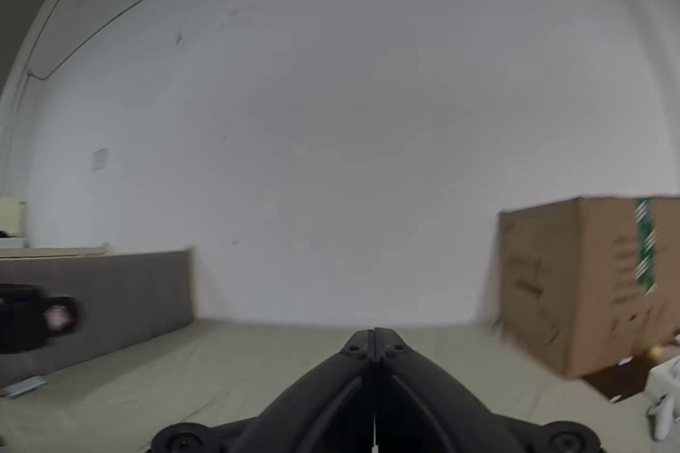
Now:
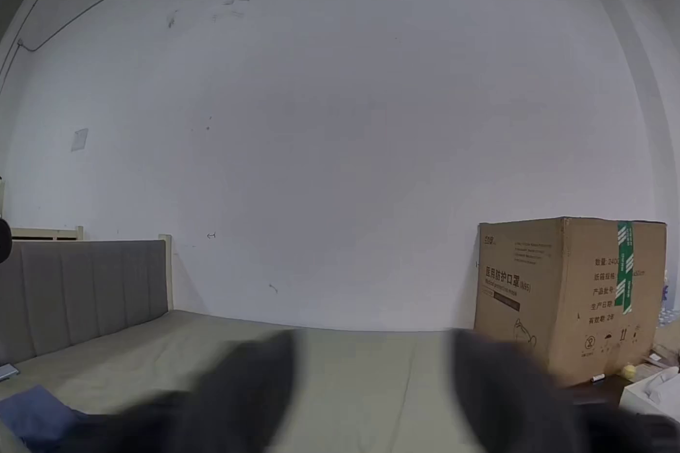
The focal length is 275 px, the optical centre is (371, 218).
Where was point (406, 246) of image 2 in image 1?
[426, 239]
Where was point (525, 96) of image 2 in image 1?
[534, 80]
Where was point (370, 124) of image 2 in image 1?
[381, 121]
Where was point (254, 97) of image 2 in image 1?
[265, 105]
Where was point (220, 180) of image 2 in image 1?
[238, 188]
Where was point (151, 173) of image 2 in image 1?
[170, 186]
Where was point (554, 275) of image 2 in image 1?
[574, 257]
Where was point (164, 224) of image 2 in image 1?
[187, 234]
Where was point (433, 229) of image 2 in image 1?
[452, 221]
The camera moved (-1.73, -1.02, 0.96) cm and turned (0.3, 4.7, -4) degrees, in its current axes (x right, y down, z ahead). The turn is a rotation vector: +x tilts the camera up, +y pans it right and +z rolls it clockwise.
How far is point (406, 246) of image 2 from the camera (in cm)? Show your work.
In image 1: (426, 239)
Lens distortion: small
Corrected for the turn = (426, 239) rotated by (-0.3, -4.7, 4) degrees = (401, 243)
Shift in x = 401 - 406 = -5 px, too small to triangulate
Estimated depth: about 119.0 cm
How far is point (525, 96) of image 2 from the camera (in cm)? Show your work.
In image 1: (534, 80)
Lens distortion: too large to triangulate
Estimated depth: about 122.5 cm
